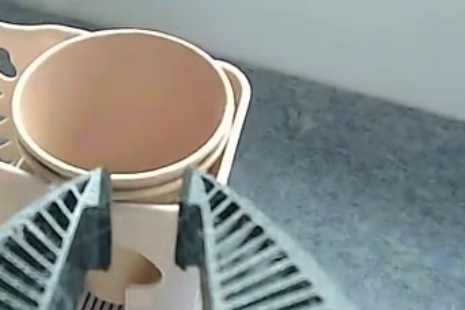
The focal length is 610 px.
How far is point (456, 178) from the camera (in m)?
0.404
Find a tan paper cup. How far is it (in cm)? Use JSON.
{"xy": [135, 102], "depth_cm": 24.9}
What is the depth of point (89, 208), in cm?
11.8
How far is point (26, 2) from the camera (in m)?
0.545
